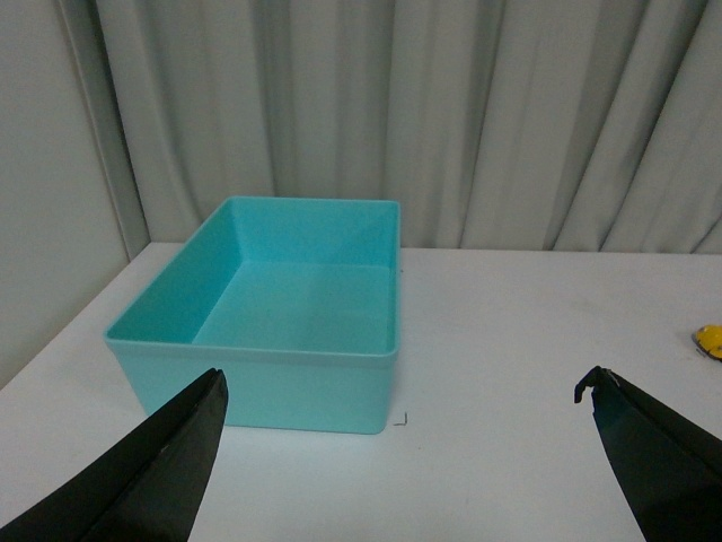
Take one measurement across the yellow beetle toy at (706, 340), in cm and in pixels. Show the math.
True size: about 3.5 cm
Opposite edges: (706, 325), (706, 355)
Apparent size = 355 - 325 = 30 px
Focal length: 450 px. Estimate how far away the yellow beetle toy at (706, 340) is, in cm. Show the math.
Depth = focal length * true size / apparent size = 450 * 3.5 / 30 = 52.5 cm
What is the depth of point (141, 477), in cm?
6.8
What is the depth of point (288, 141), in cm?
60.2
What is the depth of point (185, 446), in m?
0.080
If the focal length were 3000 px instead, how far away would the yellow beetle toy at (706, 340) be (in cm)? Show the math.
Depth = focal length * true size / apparent size = 3000 * 3.5 / 30 = 350.0 cm
